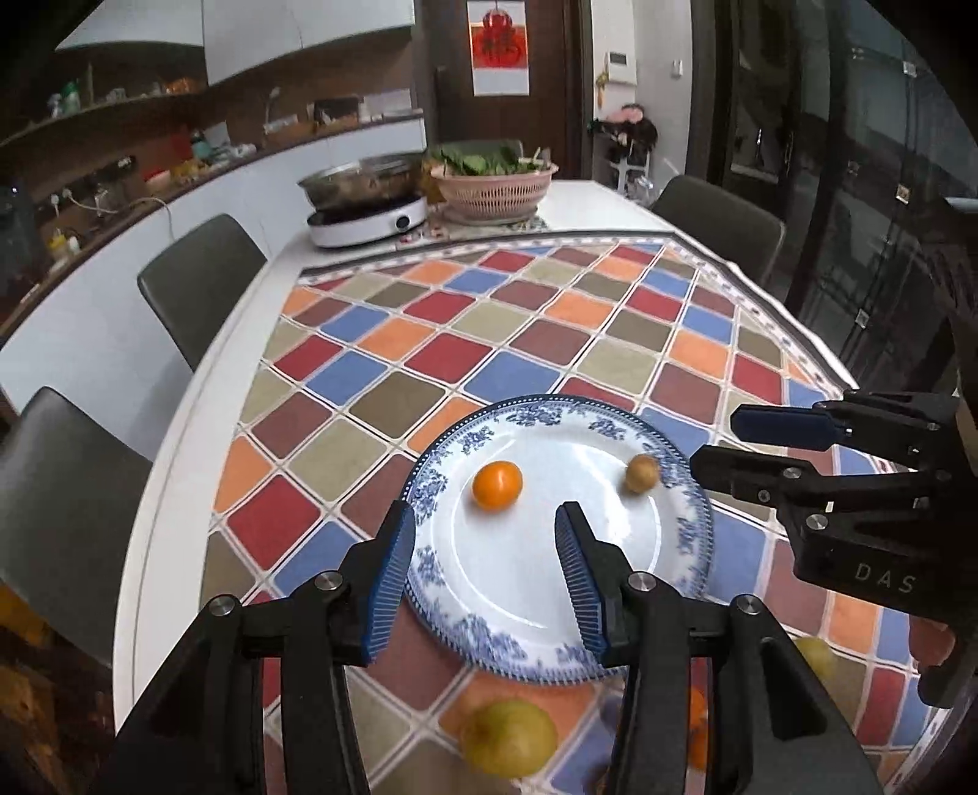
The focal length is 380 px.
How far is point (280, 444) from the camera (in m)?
0.308
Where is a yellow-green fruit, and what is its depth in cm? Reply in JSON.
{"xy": [507, 738], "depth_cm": 12.2}
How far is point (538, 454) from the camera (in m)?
0.280
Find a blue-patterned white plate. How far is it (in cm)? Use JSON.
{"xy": [487, 586], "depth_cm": 21.4}
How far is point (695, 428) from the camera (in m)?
0.293
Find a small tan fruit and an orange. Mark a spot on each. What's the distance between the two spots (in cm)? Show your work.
Small tan fruit: at (643, 468), depth ≈ 24.3 cm
Orange: at (497, 484), depth ≈ 23.8 cm
Gap across the image ≈ 10.2 cm
Depth gap = 24.3 − 23.8 = 0.5 cm
Total distance = √(gap across the image² + depth gap²) = √(10.2² + 0.5²) = 10.2 cm
